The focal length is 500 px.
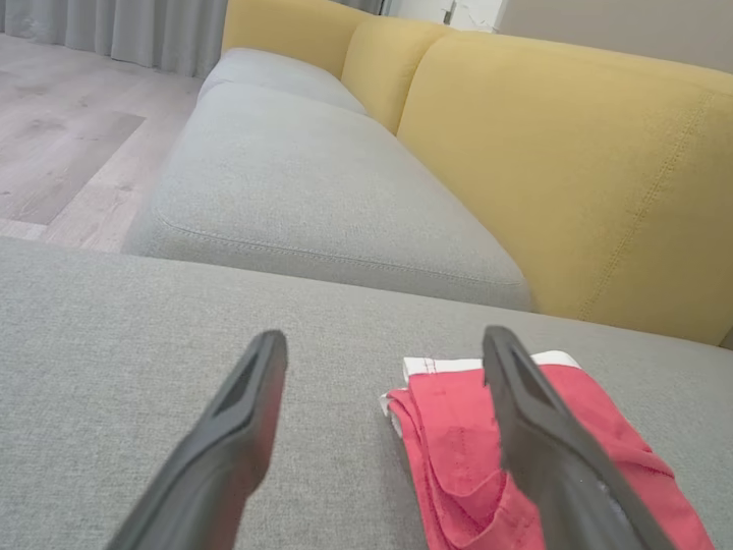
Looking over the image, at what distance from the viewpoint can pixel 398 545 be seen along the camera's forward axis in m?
0.225

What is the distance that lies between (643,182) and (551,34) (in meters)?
1.035

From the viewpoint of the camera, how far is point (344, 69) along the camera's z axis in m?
2.686

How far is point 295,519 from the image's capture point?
0.733ft

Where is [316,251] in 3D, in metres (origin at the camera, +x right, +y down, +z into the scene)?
(-0.062, -0.029, 0.618)

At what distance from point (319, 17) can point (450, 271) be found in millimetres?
2366

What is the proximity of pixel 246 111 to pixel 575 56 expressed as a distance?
652 mm

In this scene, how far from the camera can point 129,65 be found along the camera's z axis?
323.0 centimetres

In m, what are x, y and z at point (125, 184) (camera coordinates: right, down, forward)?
(-0.716, -0.268, 1.507)

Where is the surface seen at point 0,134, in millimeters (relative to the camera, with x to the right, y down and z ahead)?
(-1159, -444, 1595)

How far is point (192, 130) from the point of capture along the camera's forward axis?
93.4 centimetres

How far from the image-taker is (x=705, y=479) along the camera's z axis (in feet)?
1.060

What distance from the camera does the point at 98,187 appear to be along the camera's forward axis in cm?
142.7

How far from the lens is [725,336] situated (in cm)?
79.0

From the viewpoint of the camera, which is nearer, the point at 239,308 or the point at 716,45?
the point at 239,308

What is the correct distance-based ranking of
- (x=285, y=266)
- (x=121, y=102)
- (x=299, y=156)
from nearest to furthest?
(x=285, y=266) < (x=299, y=156) < (x=121, y=102)

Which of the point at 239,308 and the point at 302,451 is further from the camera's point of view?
the point at 239,308

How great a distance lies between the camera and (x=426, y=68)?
1.487 metres

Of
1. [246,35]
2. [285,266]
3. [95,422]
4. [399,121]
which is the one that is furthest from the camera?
[246,35]

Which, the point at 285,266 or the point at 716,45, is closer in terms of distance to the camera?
the point at 285,266

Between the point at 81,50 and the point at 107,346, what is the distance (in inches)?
147.79

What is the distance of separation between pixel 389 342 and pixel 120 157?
1.624m

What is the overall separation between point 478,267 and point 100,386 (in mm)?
534
